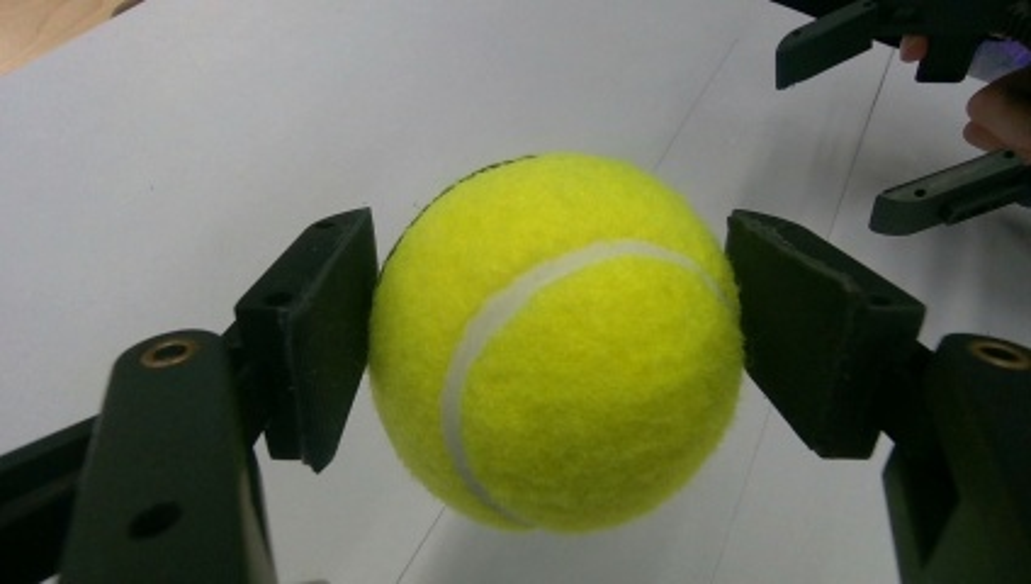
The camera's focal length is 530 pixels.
- Quick one: is the yellow tennis ball under 97 millimetres wide? Return a boolean.
- true
- The yellow tennis ball — depth?
- 77 millimetres from the camera.
